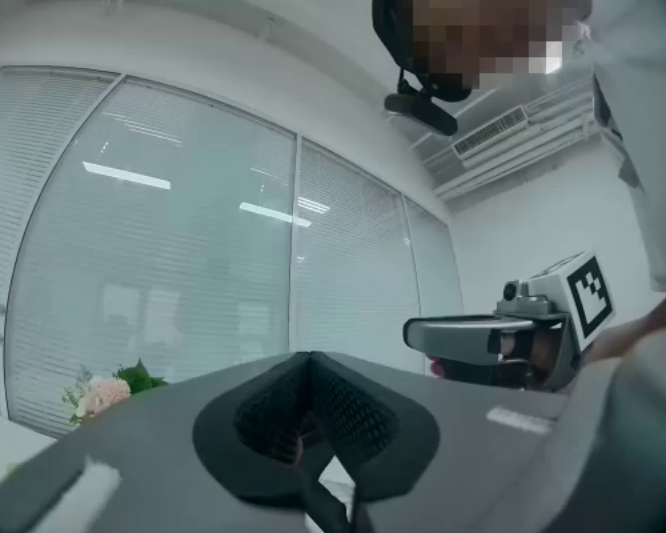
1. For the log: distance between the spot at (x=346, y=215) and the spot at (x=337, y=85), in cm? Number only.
129.7
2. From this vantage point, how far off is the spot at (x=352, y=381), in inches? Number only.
3.1
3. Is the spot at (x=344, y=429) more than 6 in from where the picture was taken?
nope
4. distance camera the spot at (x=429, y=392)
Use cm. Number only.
6.6
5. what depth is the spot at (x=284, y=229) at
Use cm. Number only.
86.0
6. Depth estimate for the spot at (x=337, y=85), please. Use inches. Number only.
54.5
